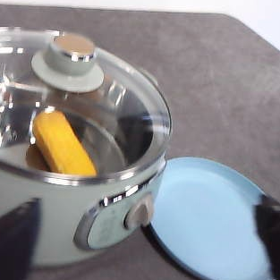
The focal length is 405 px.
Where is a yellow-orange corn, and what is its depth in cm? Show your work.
Position in the image: (65, 142)
Edge pixels: (43, 158), (78, 138)
Size in pixels = sqrt((78 - 43)^2 + (158 - 138)^2) = 40 px
Real size ≈ 4.4 cm
Depth = focal length * real size / size in pixels = 405 * 4.4 / 40 = 44.6 cm
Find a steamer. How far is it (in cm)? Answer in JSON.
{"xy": [35, 154], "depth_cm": 48.1}
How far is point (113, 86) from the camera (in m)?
0.497
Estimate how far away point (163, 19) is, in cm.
103.5
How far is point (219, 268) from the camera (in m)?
0.474
